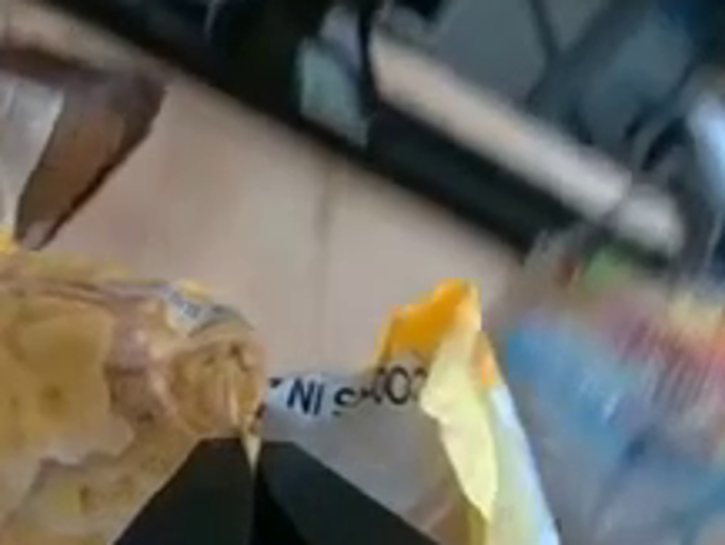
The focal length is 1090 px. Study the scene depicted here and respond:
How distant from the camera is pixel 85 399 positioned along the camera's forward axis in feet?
0.378

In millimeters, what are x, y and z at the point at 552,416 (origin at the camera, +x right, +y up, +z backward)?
(75, -59, -466)

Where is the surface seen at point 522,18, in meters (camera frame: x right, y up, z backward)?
(0.473, 0.784, -3.529)

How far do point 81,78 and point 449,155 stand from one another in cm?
40.2

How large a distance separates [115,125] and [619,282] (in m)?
0.284

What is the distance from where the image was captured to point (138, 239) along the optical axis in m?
0.496

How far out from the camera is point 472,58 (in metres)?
3.107

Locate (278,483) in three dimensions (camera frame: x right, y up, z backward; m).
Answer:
(-0.007, -0.018, -0.092)

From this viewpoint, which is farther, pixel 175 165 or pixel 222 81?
pixel 222 81

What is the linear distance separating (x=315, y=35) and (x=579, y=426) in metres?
0.289

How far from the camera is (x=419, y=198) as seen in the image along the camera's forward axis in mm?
686

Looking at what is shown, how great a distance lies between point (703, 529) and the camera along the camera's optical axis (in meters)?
0.469

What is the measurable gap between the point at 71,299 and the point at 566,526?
382 mm

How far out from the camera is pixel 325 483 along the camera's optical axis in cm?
9.3

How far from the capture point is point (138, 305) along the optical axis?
0.121 metres

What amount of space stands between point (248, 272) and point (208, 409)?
1.373 ft

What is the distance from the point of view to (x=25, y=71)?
0.334 meters

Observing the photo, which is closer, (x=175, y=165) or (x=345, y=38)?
(x=175, y=165)

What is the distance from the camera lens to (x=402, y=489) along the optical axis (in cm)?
11.4

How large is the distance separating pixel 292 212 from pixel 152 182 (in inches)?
3.53
